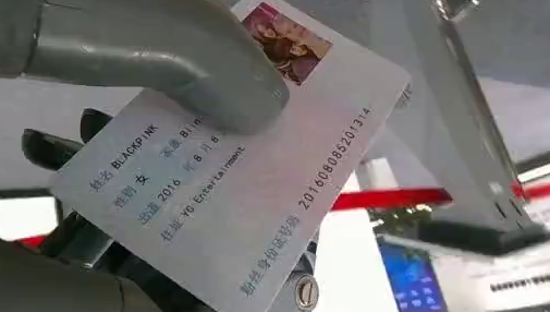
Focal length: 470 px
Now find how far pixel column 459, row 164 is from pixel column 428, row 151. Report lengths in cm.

I get 9.4 centimetres.

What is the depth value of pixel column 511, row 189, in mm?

Somewhere near 1342 millimetres.

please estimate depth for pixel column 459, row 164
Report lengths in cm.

Around 128.3 centimetres.

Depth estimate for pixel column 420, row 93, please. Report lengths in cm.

The camera is 136.5 centimetres from pixel column 420, row 93.

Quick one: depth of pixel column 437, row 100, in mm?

Depth: 1333 millimetres.

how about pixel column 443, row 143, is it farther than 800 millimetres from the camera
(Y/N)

Y

